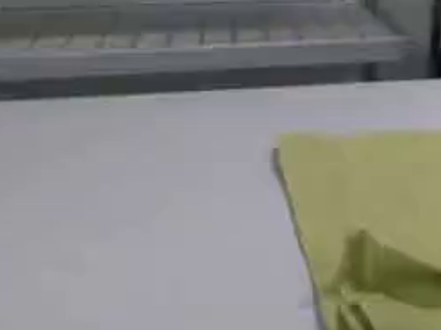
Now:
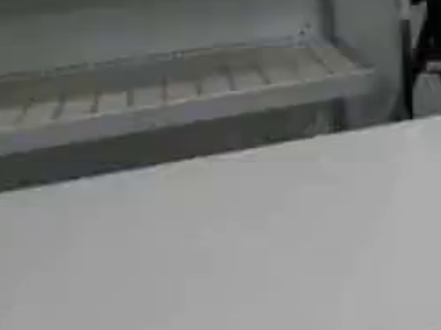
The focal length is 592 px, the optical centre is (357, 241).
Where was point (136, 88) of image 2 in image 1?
[175, 31]
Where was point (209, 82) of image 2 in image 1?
[245, 33]
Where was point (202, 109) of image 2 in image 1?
[235, 57]
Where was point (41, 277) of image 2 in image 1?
[57, 169]
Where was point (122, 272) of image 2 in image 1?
[128, 172]
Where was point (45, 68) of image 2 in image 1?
[93, 4]
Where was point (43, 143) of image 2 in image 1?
[82, 72]
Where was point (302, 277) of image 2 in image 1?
[286, 194]
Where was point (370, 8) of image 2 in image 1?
out of view
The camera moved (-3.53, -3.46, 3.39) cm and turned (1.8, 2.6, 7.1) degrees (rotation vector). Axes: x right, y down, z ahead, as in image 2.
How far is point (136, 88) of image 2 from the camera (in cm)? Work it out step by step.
Match in image 1: (175, 31)
Lens distortion: small
With the camera's turn undone = (175, 31) rotated by (-1.8, -2.6, -7.1) degrees = (123, 74)
Disparity in y = 74 - 88 = -14 px
Pixels from centre = 74 - 241 = -167 px
Depth = (focal length × move down - pixels from centre × move ahead) / disparity = (592 × (-3.46) - (-167) × 3.39) / (-14) = (-2048.32 - (-566.13)) / (-14) = -1482.19 / (-14) = 105.9 cm
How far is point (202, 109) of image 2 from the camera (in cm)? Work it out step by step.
Match in image 1: (235, 57)
Lens distortion: small
With the camera's turn undone = (235, 57) rotated by (-1.8, -2.6, -7.1) degrees = (187, 93)
Disparity in y = 93 - 109 = -16 px
Pixels from centre = 93 - 241 = -148 px
Depth = (focal length × move down - pixels from centre × move ahead) / disparity = (592 × (-3.46) - (-148) × 3.39) / (-16) = (-2048.32 - (-501.72)) / (-16) = -1546.6 / (-16) = 96.7 cm
